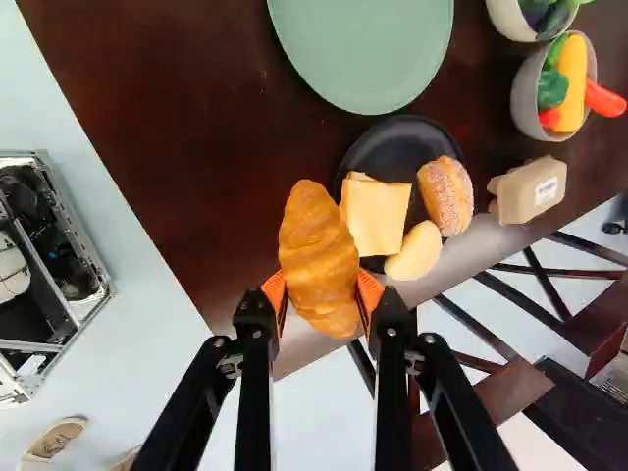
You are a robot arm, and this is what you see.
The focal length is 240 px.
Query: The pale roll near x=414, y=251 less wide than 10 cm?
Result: Yes.
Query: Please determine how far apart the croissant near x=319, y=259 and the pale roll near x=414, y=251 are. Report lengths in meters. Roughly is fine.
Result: About 0.26 m.
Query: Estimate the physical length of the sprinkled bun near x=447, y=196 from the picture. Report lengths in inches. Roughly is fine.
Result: About 5 in.
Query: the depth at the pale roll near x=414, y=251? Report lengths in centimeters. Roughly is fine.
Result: About 37 cm.
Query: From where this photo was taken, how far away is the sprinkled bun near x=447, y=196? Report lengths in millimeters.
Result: About 353 mm.
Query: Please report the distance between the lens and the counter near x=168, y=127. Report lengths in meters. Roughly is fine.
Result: About 0.26 m.
